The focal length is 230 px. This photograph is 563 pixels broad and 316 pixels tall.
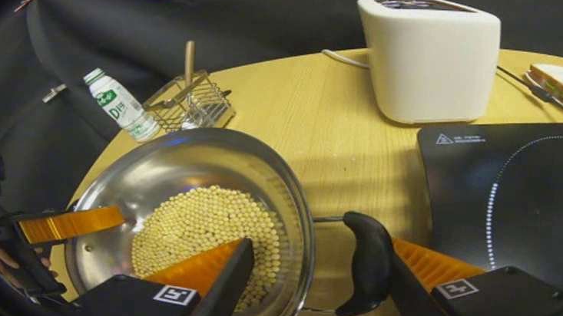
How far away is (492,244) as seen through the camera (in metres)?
0.084

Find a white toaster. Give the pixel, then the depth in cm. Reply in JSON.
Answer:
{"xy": [435, 62], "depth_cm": 15.6}

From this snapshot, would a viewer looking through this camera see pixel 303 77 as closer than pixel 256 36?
Yes

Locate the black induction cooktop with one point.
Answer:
(537, 209)

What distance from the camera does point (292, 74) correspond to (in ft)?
1.395

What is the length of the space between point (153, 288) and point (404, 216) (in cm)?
18.7

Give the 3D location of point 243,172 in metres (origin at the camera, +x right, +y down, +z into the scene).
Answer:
(-0.034, 0.015, 0.204)

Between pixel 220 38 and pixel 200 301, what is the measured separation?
701 mm

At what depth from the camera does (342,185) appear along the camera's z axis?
0.702ft

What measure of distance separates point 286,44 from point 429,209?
1.987 feet

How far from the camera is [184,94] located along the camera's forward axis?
294mm

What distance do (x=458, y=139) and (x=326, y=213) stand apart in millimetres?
138

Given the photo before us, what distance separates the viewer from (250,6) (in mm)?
474

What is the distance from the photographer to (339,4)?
432 millimetres

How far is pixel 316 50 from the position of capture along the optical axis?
1.881 ft

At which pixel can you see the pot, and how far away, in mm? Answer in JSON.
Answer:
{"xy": [176, 169], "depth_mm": 232}

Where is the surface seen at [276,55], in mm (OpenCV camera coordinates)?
(-21, -337, 612)

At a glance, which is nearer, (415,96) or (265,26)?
(415,96)

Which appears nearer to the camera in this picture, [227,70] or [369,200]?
[369,200]

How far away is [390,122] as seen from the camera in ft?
0.825
